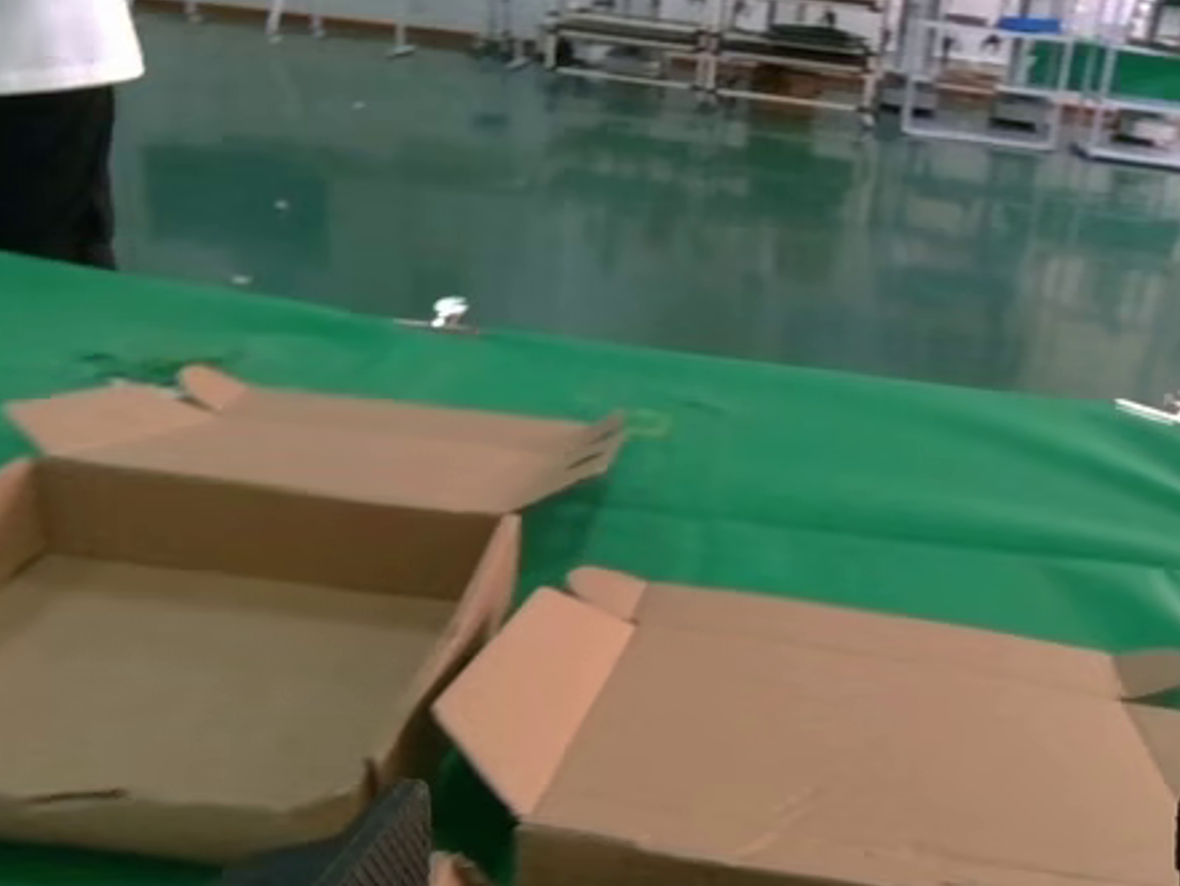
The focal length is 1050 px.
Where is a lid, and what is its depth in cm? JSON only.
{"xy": [220, 429], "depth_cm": 64.4}
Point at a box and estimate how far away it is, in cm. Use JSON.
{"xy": [175, 638], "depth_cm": 46.8}
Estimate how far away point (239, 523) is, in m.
0.512
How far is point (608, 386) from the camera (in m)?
0.803
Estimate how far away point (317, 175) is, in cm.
444.2
